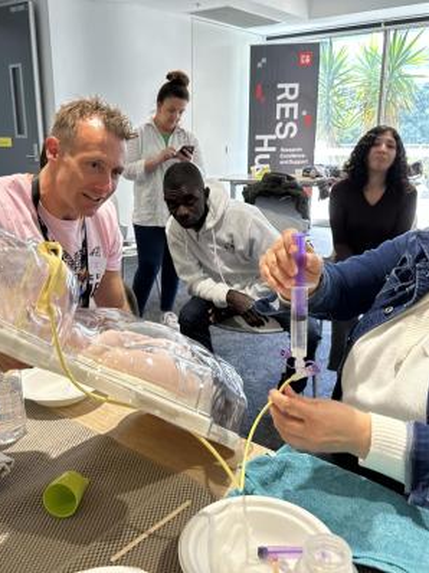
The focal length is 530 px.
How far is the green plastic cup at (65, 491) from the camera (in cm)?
73.8
